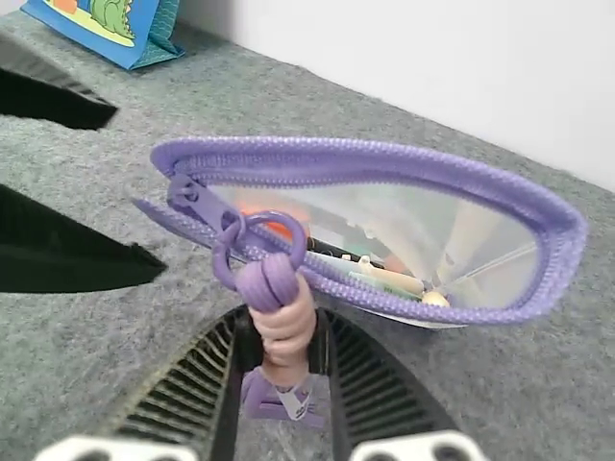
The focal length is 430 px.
- For this image, is the camera closer to the point at (x=570, y=424) or not, when compared with the pouch located at (x=366, y=160)?
= no
- Answer this for the image: the point at (x=500, y=44) closer to the camera than the point at (x=174, y=442)?
= no
- From the camera's viewpoint, is the point at (x=357, y=362) closer in than the point at (x=65, y=346)?
= yes
